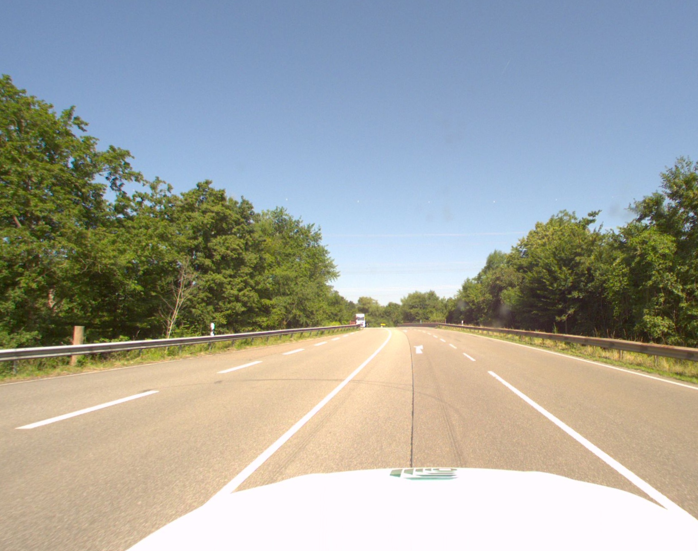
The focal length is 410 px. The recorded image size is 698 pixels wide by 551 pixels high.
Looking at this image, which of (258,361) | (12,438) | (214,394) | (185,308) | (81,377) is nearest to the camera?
(12,438)

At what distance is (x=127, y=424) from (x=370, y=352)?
40.2ft

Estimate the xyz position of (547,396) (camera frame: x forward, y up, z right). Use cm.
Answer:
(701, -221, 367)

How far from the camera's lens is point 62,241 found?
24.2m

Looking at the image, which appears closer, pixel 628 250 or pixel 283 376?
pixel 283 376

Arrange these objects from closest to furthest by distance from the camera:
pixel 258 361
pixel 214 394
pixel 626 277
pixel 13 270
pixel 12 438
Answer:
pixel 12 438 < pixel 214 394 < pixel 258 361 < pixel 626 277 < pixel 13 270

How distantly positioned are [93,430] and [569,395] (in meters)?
7.65

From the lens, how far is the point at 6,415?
7585 mm

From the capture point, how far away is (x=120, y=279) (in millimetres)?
27230

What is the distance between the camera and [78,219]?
26651mm

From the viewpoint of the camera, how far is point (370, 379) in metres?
9.92

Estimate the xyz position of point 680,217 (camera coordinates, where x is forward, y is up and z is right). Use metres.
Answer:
(18.96, 2.98, 16.91)

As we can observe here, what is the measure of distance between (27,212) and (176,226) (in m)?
9.54

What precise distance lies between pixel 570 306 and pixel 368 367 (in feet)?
67.8

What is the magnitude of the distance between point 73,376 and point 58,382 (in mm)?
1276

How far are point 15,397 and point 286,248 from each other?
40.8 meters

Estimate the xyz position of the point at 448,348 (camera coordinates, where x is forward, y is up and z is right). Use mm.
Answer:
(18920, -3434, 4765)

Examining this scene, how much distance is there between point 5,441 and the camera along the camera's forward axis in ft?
19.5

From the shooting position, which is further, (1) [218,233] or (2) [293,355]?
(1) [218,233]

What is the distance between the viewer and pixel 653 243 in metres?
15.9

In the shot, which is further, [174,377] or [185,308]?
[185,308]

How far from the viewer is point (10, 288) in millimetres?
24101

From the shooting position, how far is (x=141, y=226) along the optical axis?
30.4 meters
